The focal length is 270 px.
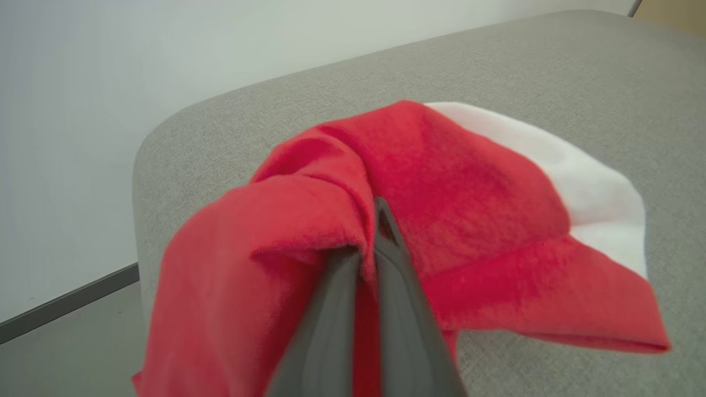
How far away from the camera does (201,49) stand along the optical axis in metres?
0.33

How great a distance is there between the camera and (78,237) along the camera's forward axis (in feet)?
1.42

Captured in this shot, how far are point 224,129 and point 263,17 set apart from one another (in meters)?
0.22

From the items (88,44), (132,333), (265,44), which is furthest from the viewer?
(132,333)

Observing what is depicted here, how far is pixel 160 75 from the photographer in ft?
1.09

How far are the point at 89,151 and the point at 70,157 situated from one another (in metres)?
0.02

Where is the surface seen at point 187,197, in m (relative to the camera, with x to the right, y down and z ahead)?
(-0.108, 0.001, 0.172)

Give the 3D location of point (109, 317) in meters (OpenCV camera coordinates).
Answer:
(-0.411, 0.205, 0.433)

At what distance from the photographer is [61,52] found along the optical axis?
0.875 ft

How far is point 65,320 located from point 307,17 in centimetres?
62.5

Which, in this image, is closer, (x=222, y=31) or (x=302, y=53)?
(x=222, y=31)

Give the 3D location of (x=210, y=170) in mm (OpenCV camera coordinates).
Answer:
(-97, -17, 182)

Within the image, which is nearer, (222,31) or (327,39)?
(222,31)

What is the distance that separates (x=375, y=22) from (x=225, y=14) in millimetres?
219

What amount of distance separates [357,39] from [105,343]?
630mm

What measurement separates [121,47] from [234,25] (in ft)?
0.43

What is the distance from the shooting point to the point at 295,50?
1.279ft

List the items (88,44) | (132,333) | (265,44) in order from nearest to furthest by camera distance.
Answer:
(88,44) → (265,44) → (132,333)

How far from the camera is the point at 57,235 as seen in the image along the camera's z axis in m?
0.41

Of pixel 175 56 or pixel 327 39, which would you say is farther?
pixel 327 39

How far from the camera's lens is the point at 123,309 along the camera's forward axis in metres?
0.44

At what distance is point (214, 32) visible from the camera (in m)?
0.33

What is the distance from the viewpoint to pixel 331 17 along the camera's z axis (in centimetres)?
38.2
